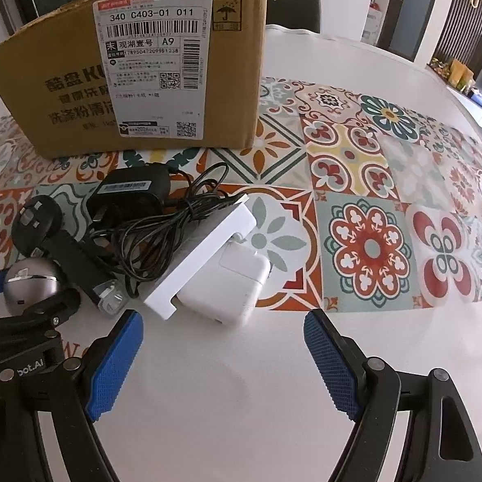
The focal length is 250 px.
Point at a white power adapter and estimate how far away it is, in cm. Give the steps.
Position in the image: (225, 289)
Endpoints: (207, 317), (244, 245)
Size in the image = sqrt((244 - 207)^2 + (317 - 245)^2) = 81 px
True size ≈ 4.5 cm
Depth = focal length * true size / size in the image = 250 * 4.5 / 81 = 13.9 cm
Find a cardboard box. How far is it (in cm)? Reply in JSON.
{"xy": [46, 72], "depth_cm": 12.2}
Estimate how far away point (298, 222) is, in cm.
18.3
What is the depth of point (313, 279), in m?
0.17
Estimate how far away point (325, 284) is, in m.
0.16
